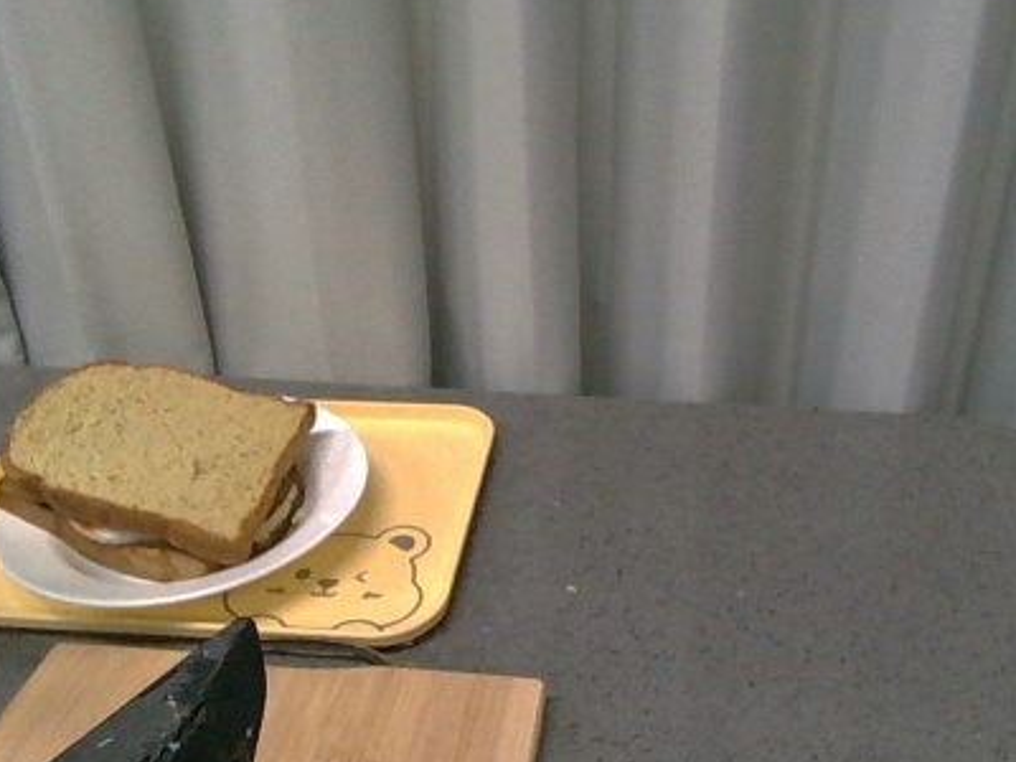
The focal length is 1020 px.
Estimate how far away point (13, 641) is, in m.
0.516
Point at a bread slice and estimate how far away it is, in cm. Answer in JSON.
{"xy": [171, 455], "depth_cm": 52.3}
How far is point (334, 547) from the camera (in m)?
0.580
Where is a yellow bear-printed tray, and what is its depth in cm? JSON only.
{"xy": [374, 585], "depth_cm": 54.9}
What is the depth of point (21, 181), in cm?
69.3
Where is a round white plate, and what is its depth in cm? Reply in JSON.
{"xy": [34, 557], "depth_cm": 52.4}
